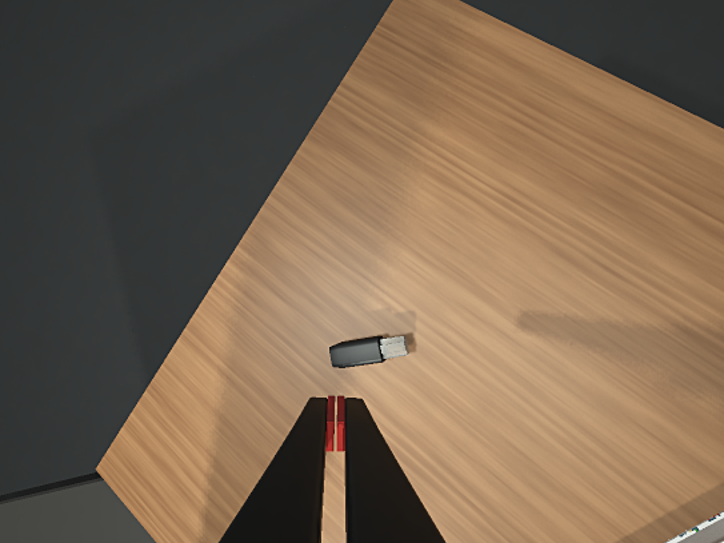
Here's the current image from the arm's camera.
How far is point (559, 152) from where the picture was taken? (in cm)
24.4
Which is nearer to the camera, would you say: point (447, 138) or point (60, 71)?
point (447, 138)
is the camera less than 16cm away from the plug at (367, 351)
No.
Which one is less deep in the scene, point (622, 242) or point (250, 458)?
point (622, 242)
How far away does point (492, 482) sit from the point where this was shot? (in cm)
25.2
